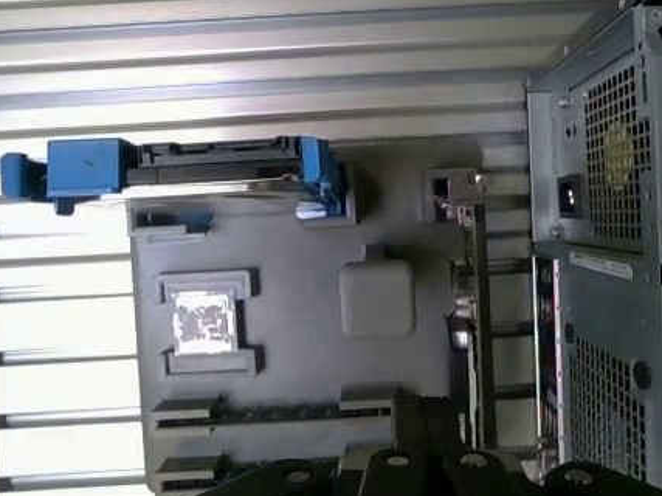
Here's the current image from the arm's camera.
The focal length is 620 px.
1. What distance is there between the surface at <383, 82> and the surface at <191, 411>? Give it in centimeters. Tell me briefly.
Straight line: 22.6cm.
2. What is the distance between the surface at <631, 437> and the surface at <183, 225>, measured point to point? Give it in centimeters. Tell me briefly.
About 24.2cm apart.
3. Do you think the surface at <631, 437> or the surface at <191, 411> is closer to the camera? Tell me briefly.
The surface at <631, 437>, it seems.
4. The surface at <393, 482> and the surface at <104, 335>: which of them is farther from the lens? Tell me briefly.
The surface at <104, 335> is more distant.
5. What depth would a depth sensor at the camera report for the surface at <619, 81>? Give it in centimeters. Tell me briefly.
Somewhere near 25.8cm.
